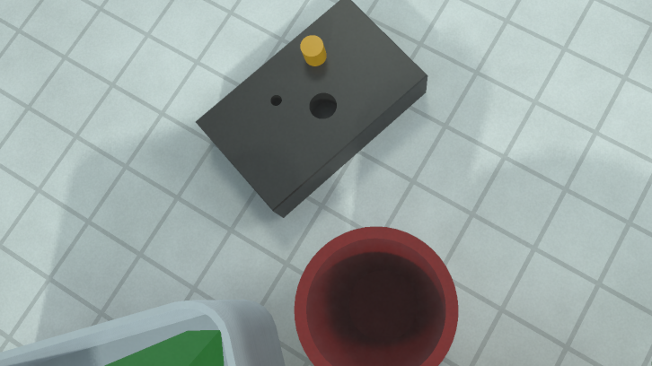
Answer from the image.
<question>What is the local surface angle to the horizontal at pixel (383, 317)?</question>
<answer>Roughly 0 degrees.</answer>
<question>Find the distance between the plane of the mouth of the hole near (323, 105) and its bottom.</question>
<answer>Roughly 1 centimetre.</answer>
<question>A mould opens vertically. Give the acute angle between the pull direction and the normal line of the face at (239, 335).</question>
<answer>Roughly 90 degrees.</answer>
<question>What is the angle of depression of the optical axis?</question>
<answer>Roughly 75 degrees.</answer>
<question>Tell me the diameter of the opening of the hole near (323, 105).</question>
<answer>Roughly 1 centimetre.</answer>
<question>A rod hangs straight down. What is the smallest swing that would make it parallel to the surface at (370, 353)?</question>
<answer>Roughly 9 degrees.</answer>
